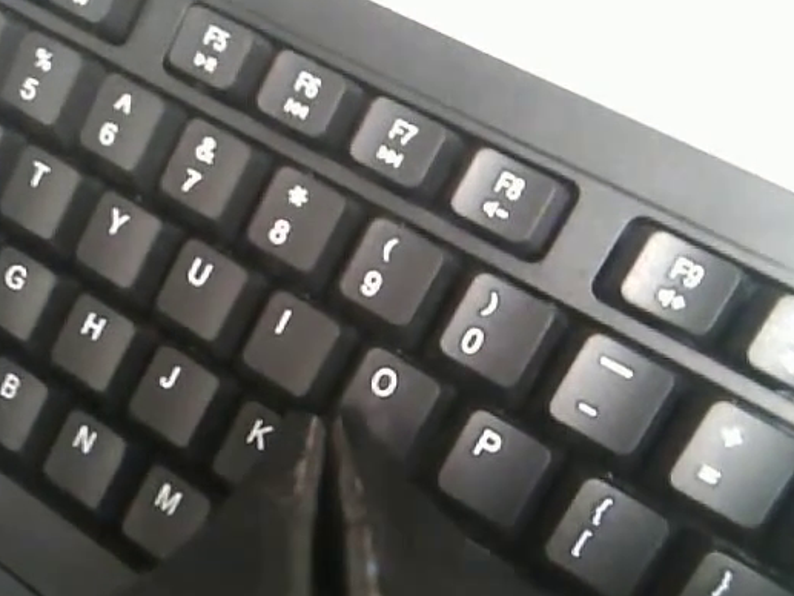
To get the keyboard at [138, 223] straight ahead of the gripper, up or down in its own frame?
The gripper should go up.

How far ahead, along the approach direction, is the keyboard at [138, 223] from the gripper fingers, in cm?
It's 3.5 cm.

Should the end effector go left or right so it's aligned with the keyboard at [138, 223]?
Left for the keyboard at [138, 223].

